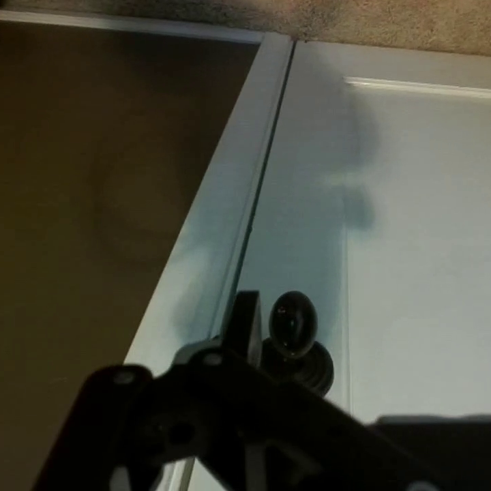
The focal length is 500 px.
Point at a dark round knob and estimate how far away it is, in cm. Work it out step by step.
Location: (290, 321)
Edges: (293, 291), (293, 358)
Size in pixels = 358 - 291 = 67 px
Actual size ≈ 4.8 cm
Distance from the camera = focal length × actual size / size in pixels = 500 × 4.8 / 67 = 35.8 cm
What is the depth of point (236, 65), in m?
0.914
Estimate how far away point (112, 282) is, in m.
0.458
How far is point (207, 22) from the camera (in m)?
1.079
